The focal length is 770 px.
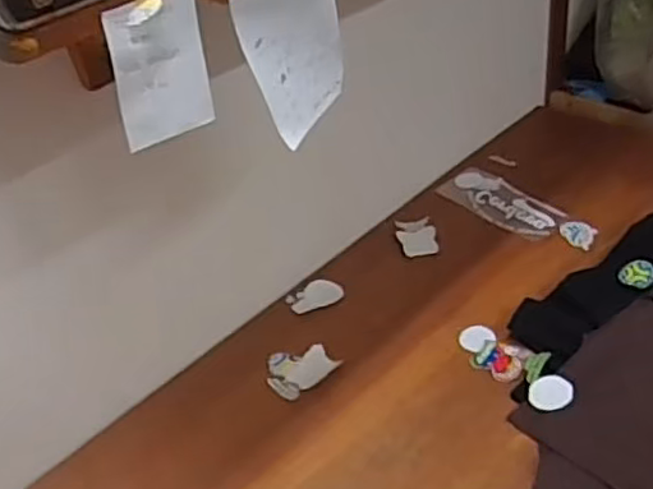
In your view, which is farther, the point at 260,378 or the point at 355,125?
the point at 355,125

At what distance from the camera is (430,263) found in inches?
51.60

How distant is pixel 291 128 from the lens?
0.687m

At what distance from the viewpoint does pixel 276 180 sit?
4.023 feet

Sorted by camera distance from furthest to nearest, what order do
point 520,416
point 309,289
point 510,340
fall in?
point 309,289
point 510,340
point 520,416

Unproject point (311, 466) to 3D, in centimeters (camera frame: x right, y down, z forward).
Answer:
(-2.0, 29.0, 99.6)

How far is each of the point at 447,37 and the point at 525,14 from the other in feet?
0.811

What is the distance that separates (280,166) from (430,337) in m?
0.358

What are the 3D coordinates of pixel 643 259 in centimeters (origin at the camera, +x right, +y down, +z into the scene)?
(50.6, 2.4, 120.4)

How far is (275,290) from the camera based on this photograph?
50.04 inches

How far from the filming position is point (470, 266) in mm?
1296

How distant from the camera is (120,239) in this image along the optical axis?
1100 mm

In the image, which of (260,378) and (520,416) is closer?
(520,416)

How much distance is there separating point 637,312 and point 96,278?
78.4cm

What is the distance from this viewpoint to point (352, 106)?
131.3cm

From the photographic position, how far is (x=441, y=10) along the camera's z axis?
4.553 feet

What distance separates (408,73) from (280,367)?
23.21 inches

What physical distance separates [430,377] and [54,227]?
0.560 metres

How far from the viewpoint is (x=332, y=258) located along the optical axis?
1.341 meters

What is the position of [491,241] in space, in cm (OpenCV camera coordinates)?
(29.1, -0.4, 134.2)

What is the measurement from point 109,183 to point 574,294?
70.1 centimetres

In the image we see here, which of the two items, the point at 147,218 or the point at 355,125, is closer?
the point at 147,218

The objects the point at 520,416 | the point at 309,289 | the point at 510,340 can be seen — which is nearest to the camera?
the point at 520,416
